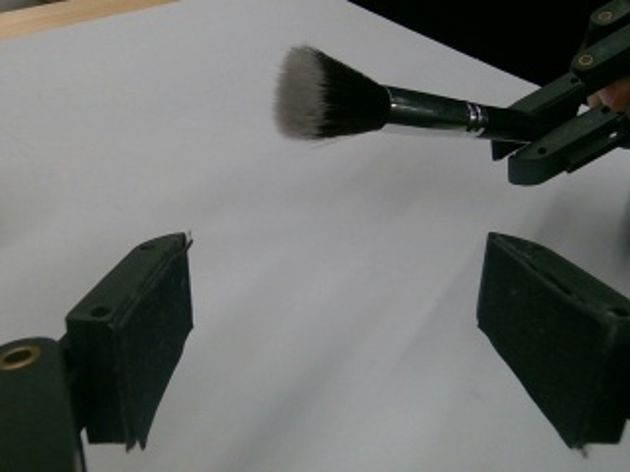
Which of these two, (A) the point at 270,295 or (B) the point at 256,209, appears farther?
(B) the point at 256,209

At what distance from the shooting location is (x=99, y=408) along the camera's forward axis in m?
0.067

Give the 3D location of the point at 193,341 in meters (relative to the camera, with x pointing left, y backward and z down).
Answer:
(0.057, -0.196, 0.049)

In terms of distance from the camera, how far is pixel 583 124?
6.74 inches

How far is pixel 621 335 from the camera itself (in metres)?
0.067

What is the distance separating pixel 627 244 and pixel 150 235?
0.324 metres

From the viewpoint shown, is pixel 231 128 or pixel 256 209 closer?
pixel 256 209

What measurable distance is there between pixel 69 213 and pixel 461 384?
0.226 metres

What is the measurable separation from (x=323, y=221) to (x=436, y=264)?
73 mm

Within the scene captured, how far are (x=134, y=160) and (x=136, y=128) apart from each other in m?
0.035

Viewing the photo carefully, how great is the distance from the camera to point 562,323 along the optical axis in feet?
0.251

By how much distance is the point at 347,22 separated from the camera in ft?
1.631

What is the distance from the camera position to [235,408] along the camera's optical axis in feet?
0.590

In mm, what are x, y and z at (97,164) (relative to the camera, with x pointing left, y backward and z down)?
(137, -261, -45)

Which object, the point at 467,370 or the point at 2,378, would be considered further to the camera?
the point at 467,370

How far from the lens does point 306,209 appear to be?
0.271m

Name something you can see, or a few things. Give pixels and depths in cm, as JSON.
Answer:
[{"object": "brush", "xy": [337, 95], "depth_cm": 11.4}]

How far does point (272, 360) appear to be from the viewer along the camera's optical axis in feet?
0.650
